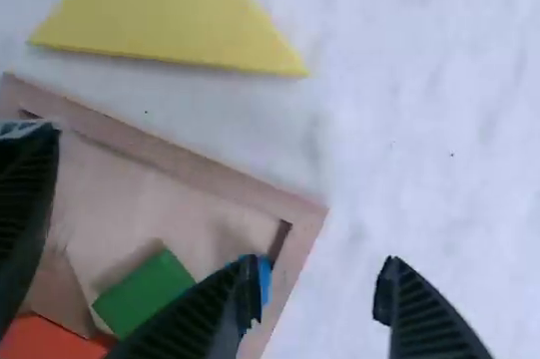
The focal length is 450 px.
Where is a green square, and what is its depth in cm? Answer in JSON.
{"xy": [146, 286], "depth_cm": 16.5}
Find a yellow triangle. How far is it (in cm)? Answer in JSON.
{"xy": [172, 18], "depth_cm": 14.3}
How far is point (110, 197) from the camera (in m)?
0.165
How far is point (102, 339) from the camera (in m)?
0.173
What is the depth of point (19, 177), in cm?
12.3
